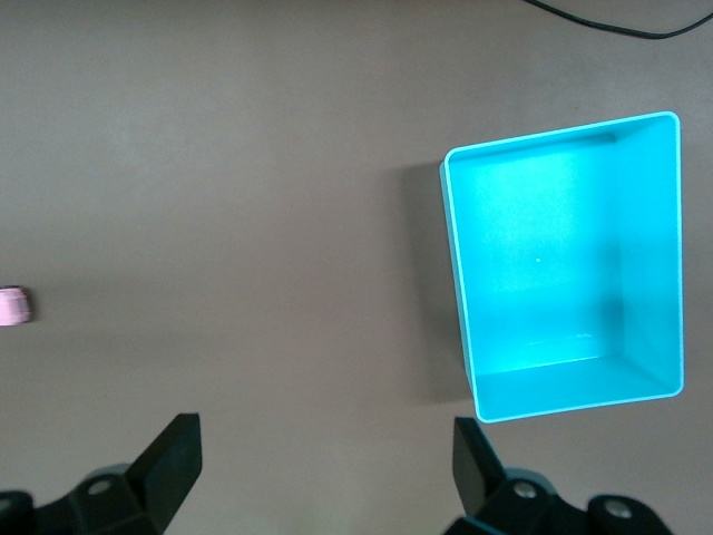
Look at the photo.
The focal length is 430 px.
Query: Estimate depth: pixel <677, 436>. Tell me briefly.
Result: Roughly 60.9 cm.
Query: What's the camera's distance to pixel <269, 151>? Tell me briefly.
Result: Approximately 54.3 cm.
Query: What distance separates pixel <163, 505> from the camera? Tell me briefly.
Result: Approximately 12.1 cm.
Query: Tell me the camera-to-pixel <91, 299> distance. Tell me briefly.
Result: Roughly 58.6 cm.
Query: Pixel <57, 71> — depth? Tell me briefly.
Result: Depth: 52.8 cm.
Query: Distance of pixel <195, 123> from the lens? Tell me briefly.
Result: That's 53.8 cm.
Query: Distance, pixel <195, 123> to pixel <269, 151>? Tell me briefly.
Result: It's about 9.8 cm.
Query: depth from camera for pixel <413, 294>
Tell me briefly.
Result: Somewhere near 57.8 cm.
